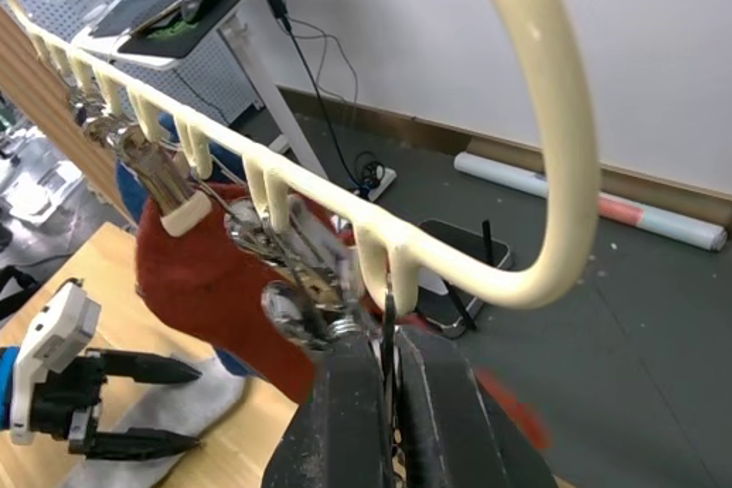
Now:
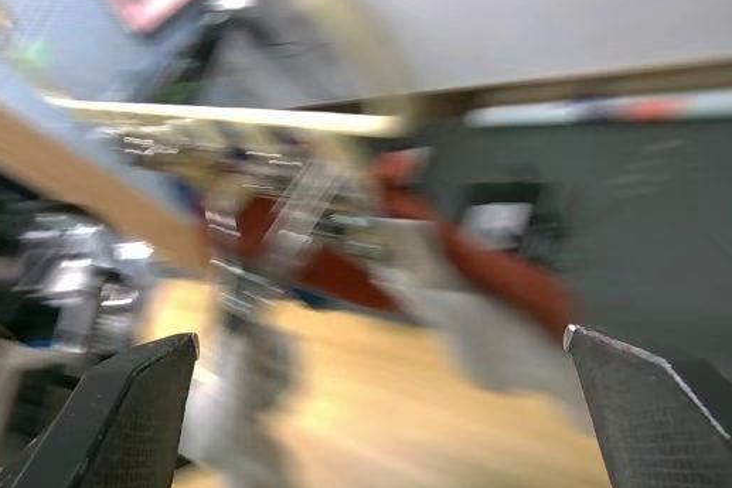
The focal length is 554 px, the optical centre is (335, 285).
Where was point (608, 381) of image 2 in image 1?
on the gripper
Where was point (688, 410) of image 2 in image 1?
on the gripper
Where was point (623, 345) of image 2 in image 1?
on the gripper
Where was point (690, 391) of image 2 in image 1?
on the gripper
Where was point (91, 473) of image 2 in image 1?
on the gripper
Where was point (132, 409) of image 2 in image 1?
on the gripper
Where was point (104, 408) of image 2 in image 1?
on the gripper
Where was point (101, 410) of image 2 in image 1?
on the gripper
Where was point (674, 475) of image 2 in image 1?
on the gripper
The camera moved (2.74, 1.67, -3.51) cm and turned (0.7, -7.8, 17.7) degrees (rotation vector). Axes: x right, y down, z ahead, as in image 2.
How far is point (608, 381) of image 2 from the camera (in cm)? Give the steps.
In image 1: it moves with the camera, so can't triangulate
Depth ~ 9.2 cm
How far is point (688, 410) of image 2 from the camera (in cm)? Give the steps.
In image 1: it moves with the camera, so can't triangulate
Depth ~ 7.0 cm
